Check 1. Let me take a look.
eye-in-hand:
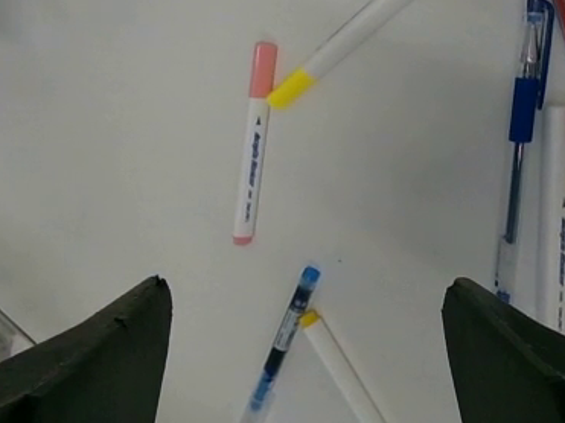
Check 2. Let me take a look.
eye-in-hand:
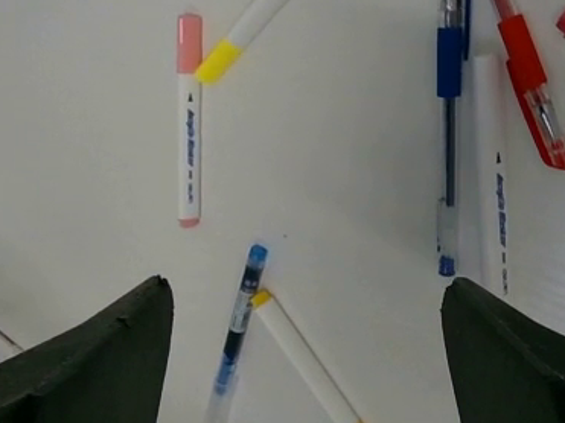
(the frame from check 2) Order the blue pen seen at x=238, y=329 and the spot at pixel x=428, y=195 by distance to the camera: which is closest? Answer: The spot at pixel x=428, y=195
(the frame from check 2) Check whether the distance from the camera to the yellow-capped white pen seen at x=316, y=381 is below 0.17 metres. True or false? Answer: False
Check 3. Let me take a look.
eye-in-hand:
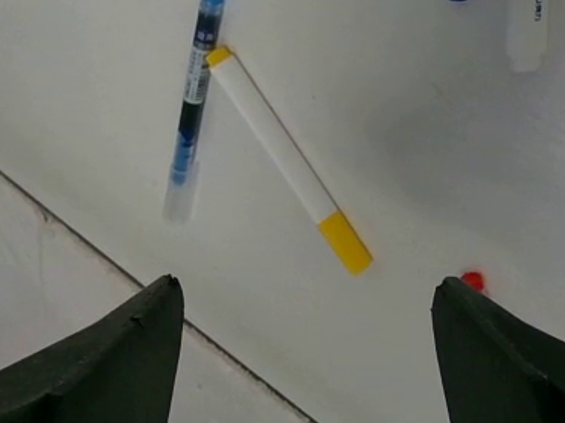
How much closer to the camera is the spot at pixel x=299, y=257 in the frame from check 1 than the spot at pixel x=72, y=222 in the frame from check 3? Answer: 0.072 metres
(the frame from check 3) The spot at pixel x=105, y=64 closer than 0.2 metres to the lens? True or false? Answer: False
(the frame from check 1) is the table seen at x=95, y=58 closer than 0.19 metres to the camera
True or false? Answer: False
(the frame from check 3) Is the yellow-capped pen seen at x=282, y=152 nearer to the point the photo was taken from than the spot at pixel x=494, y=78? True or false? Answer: False
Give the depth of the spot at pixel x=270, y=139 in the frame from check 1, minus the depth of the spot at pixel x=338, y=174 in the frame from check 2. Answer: 0.052 metres
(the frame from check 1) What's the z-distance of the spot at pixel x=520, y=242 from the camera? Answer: 0.282 metres
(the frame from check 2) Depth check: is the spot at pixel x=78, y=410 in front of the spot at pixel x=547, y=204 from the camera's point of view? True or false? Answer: True
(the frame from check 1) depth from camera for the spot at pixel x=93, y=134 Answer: 0.439 metres
